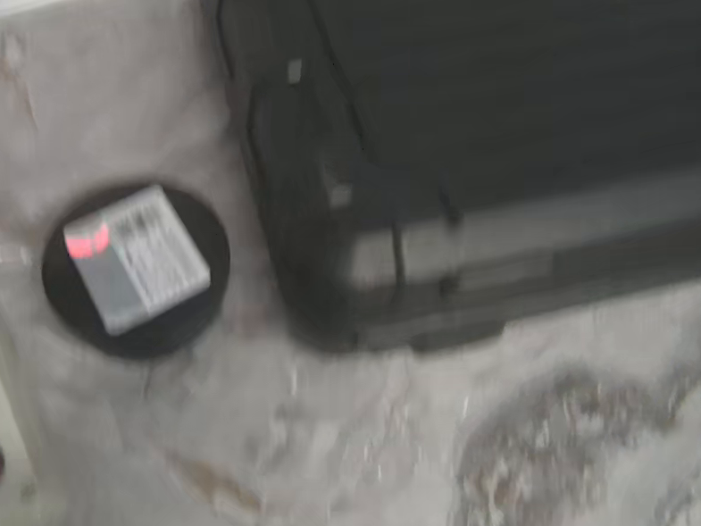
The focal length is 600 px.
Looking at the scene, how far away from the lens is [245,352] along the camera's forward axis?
25.9cm

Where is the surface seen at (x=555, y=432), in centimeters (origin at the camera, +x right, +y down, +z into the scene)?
(8.2, 6.7, 26.0)

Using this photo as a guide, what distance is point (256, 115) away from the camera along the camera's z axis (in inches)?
9.71

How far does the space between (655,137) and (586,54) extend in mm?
43

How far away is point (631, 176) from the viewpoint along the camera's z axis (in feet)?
0.77

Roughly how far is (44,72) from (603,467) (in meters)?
0.34

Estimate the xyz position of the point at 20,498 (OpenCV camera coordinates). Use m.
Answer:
(-0.112, 0.074, 0.181)

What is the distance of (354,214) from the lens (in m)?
0.21

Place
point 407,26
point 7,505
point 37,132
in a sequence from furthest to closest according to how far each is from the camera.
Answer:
point 37,132 > point 407,26 > point 7,505

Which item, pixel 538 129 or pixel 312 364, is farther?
pixel 312 364

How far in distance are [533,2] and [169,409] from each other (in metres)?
0.22

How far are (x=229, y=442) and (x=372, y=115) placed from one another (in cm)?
13.2

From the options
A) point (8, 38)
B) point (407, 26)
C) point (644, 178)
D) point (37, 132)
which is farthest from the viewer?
point (8, 38)

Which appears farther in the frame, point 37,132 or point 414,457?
point 37,132

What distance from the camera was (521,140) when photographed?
23.5 cm

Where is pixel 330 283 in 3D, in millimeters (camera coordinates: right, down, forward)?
(-9, 7, 207)

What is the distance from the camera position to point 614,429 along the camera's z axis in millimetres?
265

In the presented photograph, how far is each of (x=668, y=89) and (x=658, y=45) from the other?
0.02 metres

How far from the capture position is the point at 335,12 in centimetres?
25.8

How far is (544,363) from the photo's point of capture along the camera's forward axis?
27.6cm

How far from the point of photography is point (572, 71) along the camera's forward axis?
0.26 m

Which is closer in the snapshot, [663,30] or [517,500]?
[517,500]

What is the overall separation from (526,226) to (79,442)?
0.19 metres
